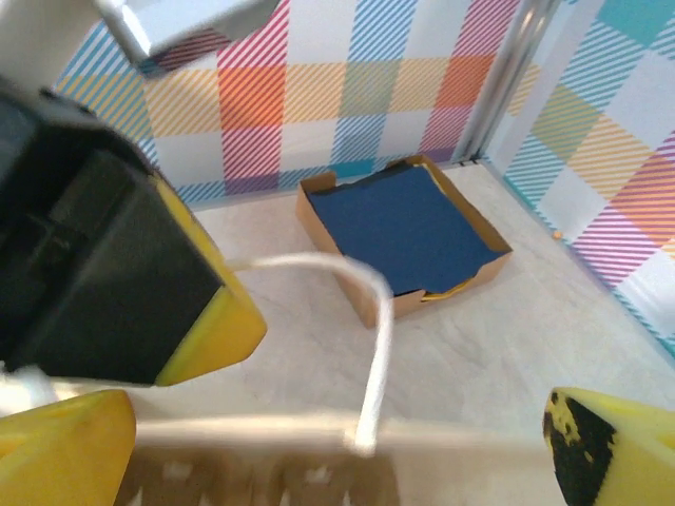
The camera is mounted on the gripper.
Tell me the distance from the viewpoint to point (x=315, y=208).
Its depth is about 55 cm.

What depth would a depth sensor at the camera report for the blue napkin tray seen at (x=406, y=226)?
Looks like 54 cm.

How long would a straight line from the blue napkin tray seen at (x=406, y=226) to point (x=379, y=234) be?
About 4 cm.

Depth-wise, which is further back, point (x=72, y=267) or point (x=379, y=234)?
Point (x=379, y=234).

Would you say point (x=301, y=286) lies more than 20 cm from where the camera is? Yes or no?
yes

